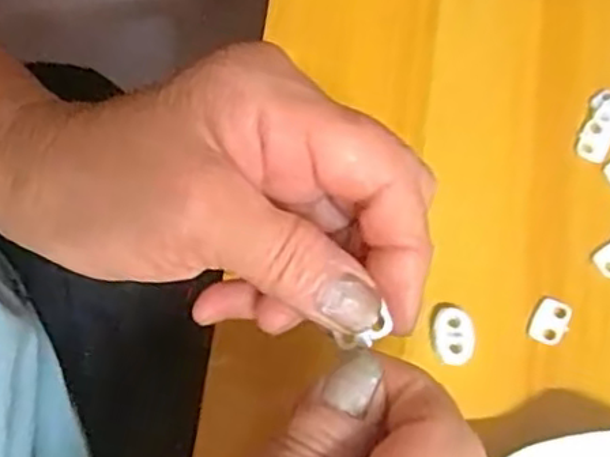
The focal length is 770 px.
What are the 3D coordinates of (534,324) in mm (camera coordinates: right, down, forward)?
(88, 39, 324)

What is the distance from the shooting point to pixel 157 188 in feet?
0.65

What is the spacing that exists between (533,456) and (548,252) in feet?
0.30

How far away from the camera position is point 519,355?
32.1 cm

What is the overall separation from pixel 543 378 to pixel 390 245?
13.1 cm

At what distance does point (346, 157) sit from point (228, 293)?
0.07 meters

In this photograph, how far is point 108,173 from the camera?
0.20 meters

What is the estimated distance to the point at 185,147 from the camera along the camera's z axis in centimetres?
20.0

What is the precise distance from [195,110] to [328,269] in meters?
0.06

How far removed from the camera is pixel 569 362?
323 mm

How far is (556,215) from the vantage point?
0.35 metres

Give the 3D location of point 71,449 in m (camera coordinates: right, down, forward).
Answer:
(-0.098, 0.094, 0.307)

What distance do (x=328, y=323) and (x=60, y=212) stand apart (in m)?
0.08

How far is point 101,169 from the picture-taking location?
20.3 cm

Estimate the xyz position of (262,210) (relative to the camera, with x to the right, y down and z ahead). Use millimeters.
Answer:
(-12, -5, 207)

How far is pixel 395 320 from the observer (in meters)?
0.23

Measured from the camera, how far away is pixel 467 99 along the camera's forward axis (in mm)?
370
